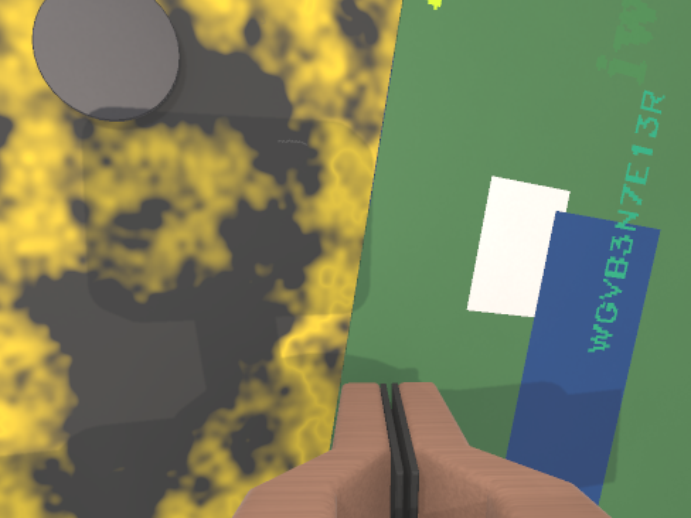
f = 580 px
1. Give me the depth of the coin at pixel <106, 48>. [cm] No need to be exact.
9 cm
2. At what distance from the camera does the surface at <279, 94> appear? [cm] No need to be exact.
10 cm
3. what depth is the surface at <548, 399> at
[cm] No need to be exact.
13 cm
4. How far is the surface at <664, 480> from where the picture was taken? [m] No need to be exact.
0.15 m
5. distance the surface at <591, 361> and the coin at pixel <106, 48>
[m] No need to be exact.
0.12 m
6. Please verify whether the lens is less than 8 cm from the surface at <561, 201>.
nope
